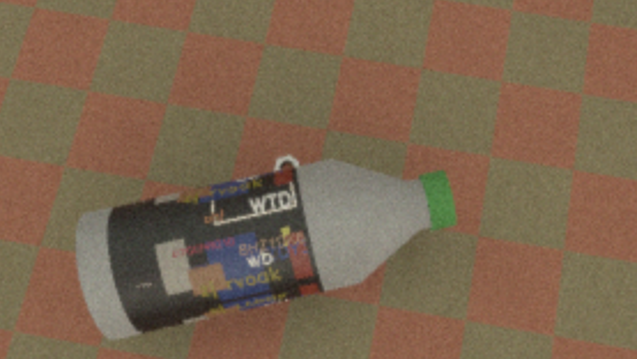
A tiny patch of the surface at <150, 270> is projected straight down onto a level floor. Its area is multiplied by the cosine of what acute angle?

20 deg

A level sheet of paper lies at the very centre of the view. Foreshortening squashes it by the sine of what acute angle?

71 deg

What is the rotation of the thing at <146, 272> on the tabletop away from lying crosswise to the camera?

12 deg

